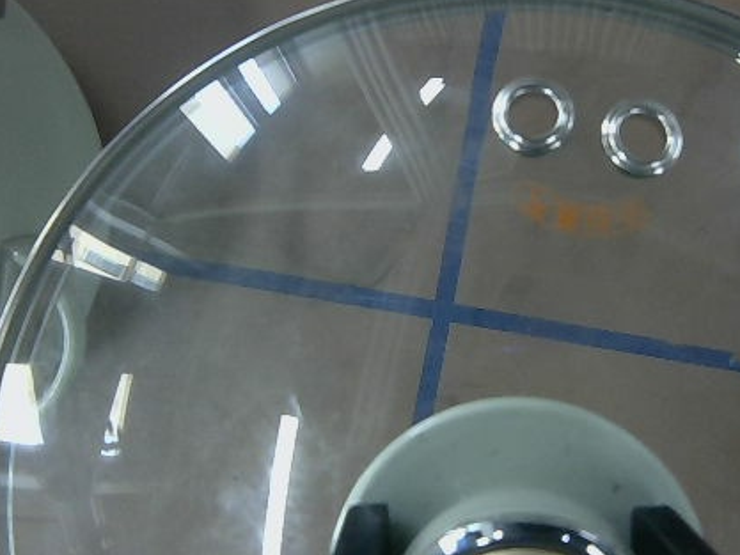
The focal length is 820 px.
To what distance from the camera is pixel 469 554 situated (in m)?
0.12

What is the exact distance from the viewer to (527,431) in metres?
0.15

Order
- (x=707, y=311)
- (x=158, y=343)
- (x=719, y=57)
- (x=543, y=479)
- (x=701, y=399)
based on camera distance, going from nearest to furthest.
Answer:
(x=543, y=479) → (x=719, y=57) → (x=158, y=343) → (x=707, y=311) → (x=701, y=399)

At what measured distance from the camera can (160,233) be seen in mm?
207

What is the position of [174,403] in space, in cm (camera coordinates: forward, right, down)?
(22.8, -5.2, 3.4)

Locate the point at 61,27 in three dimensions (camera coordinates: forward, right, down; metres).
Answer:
(0.416, -0.151, -0.123)

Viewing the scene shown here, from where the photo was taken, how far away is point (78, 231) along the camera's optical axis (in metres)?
0.20

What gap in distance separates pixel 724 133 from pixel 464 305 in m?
0.22

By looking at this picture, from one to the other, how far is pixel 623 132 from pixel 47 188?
236 millimetres

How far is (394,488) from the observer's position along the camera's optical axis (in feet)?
0.49

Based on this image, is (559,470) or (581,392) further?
(581,392)

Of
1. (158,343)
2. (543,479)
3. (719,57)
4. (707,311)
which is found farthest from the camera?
(707,311)

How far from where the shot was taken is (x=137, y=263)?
0.682 feet

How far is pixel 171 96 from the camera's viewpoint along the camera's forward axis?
0.623 ft

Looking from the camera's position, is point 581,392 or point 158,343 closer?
point 158,343

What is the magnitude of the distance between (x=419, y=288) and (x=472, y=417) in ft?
0.78

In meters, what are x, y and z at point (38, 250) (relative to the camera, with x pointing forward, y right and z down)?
(0.193, -0.074, -0.006)

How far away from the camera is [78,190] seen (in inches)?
7.56

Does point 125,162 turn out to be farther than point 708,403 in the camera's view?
No

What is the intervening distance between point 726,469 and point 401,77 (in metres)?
0.33

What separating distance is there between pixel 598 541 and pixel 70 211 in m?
0.14

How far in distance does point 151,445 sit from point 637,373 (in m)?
0.27

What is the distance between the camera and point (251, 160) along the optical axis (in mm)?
205
